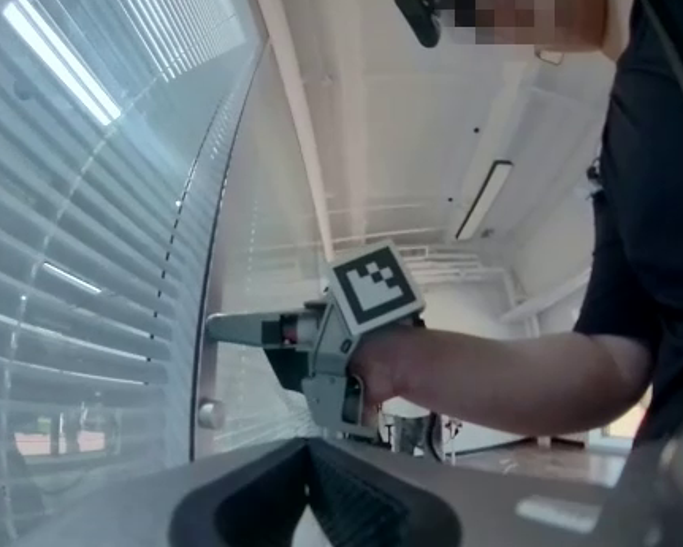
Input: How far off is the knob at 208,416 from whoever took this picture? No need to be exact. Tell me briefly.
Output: Close to 18 cm.
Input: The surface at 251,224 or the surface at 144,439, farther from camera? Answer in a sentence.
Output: The farther one is the surface at 251,224.
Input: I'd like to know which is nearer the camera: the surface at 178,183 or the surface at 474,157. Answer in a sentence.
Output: The surface at 178,183 is the nearer one.
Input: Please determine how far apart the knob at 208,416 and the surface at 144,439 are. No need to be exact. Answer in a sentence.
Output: That's roughly 6 cm.
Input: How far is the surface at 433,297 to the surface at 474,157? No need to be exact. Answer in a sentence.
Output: The distance is about 185 cm.
